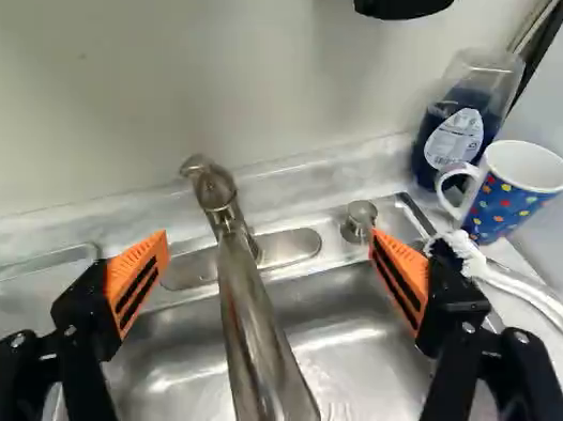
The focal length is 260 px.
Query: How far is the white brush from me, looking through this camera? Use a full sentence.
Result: The estimated depth of the white brush from the camera is 0.316 m.
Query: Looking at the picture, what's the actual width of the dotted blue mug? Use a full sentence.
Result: From the image, the width of the dotted blue mug is estimated at 0.097 m.
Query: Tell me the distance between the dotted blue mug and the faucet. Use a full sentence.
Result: In the real scene, the dotted blue mug and the faucet are separated by 0.342 m, point to point.
